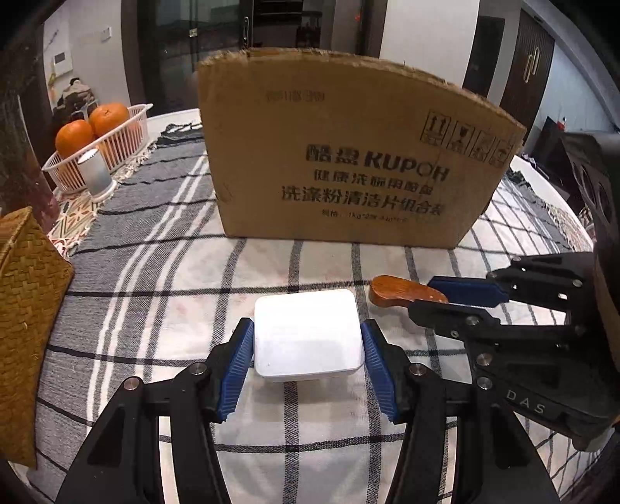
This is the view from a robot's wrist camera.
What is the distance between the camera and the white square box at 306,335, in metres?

0.112 metres

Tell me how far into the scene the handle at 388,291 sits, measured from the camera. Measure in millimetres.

146 millimetres

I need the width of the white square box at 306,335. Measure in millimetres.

52 millimetres

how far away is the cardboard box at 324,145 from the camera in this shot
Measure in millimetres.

134 millimetres

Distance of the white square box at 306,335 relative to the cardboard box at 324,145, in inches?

4.3 inches

